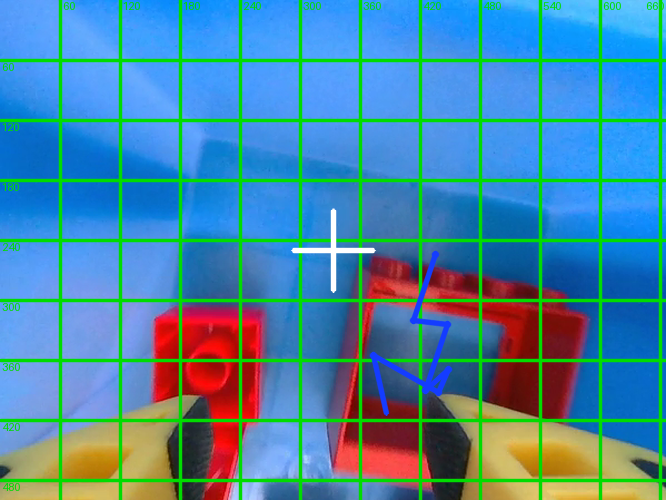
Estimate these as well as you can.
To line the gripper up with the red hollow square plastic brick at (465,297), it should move four centimetres to the right and one centimetre up.
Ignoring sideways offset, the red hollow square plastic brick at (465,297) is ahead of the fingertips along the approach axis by four centimetres.
